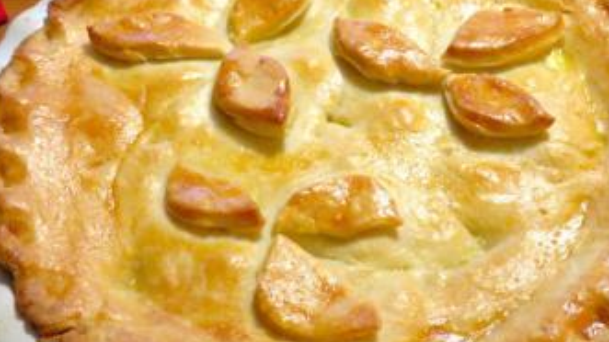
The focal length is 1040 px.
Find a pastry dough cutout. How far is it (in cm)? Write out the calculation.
Pixel: (155, 39)
Edge pixels: (89, 35), (227, 45)
Span in the image = √((227 - 89)² + (45 - 35)²) = 138 px
True span ≈ 5.6 cm
Distance from the camera = focal length × true span / span in the image = 1040 × 5.6 / 138 = 42.2 cm
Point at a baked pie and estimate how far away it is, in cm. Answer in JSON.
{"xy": [341, 166], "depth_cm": 39.3}
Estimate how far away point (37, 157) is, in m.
0.39
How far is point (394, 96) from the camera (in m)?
0.41
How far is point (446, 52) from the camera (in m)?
0.41
